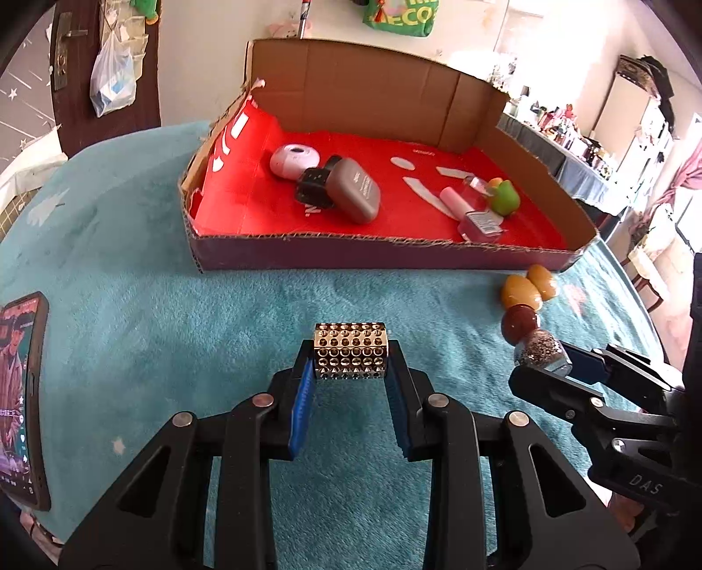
<question>how far between the surface at (314,83) and the green toy near (504,197)</question>
<answer>Estimated: 0.278 m.</answer>
<question>Report the depth value at the studded block.</question>
<answer>0.105 m.</answer>
<question>Report the depth value at the surface at (256,312).</question>
<answer>The camera is 0.153 m from the surface at (256,312).</answer>
<question>In the actual world, the surface at (260,422) is how far from the surface at (329,258)?</question>
<answer>Roughly 0.115 m.</answer>
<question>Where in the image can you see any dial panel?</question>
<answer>I'd need a view that shows the dial panel, and this one doesn't.</answer>
<question>Which sits in front relative to the camera, the box near (385,263) or the surface at (574,304)?</question>
<answer>That's the box near (385,263).</answer>
